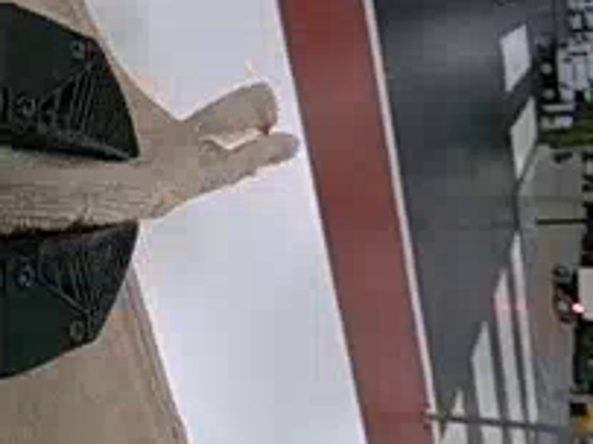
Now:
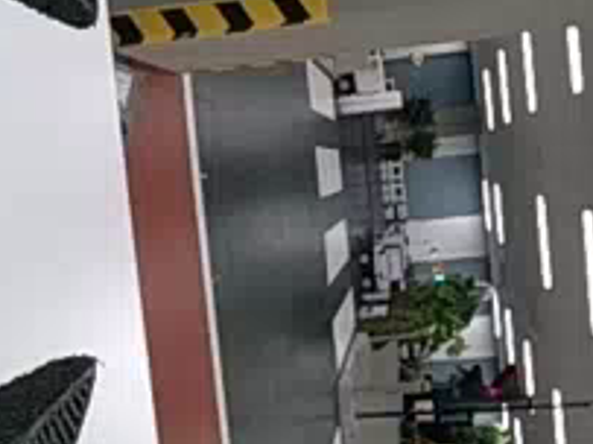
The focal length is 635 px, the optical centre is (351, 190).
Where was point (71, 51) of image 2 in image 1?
out of view
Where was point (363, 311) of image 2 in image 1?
[545, 122]
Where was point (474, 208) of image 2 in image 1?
out of view
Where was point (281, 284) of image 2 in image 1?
[457, 90]
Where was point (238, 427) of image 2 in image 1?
[416, 222]
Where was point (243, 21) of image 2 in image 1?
out of view
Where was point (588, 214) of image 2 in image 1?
out of view
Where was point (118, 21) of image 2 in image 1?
out of view
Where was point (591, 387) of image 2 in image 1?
out of view
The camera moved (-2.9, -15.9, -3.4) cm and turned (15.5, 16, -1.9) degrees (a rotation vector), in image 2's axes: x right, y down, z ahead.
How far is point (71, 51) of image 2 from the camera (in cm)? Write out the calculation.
Match in image 1: out of view, so can't triangulate
Estimated depth: about 44.7 cm
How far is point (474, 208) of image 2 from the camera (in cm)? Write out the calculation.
Match in image 1: out of view, so can't triangulate
Estimated depth: about 1030.9 cm
